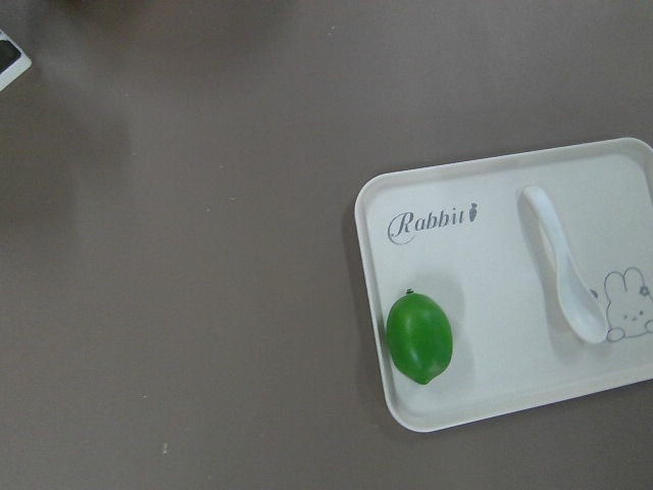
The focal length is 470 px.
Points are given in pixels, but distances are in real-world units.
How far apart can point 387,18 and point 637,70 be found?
0.857 feet

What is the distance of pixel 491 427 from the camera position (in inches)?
16.35

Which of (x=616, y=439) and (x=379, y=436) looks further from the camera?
(x=616, y=439)

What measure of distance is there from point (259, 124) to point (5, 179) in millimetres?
213

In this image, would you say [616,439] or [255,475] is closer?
[255,475]

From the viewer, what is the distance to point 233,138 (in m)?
0.416

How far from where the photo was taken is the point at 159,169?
1.327 ft

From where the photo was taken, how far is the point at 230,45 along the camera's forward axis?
42.6cm

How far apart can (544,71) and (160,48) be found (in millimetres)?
362

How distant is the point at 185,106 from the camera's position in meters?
0.414

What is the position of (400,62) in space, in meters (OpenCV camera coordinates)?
(0.069, -0.173, 0.445)

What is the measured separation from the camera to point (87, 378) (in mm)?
378

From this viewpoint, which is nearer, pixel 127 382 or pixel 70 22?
pixel 127 382

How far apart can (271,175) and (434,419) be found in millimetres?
253

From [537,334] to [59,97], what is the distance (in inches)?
18.32

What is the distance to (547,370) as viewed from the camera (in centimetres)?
42.7

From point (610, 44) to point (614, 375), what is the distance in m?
0.326

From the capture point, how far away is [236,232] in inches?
16.00

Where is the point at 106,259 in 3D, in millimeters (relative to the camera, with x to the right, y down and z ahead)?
(-181, 10, 390)

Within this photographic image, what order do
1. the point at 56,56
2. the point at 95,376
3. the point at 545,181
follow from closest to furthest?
the point at 95,376 → the point at 56,56 → the point at 545,181

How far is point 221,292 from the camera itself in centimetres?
39.9

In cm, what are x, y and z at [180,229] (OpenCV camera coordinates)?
(-12.4, -1.6, 40.1)

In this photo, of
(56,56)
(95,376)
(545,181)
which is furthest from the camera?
(545,181)
